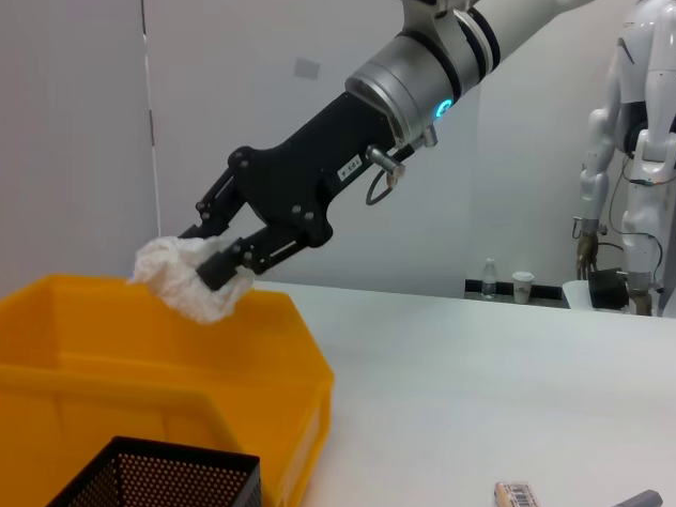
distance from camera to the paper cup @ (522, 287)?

About 280.5 cm.

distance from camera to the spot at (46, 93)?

About 57.6 cm.

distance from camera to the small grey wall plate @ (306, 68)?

About 77.1 cm.

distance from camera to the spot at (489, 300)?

About 288.9 cm.

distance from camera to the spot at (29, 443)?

About 36.1 cm.

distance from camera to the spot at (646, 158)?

About 170.8 cm.

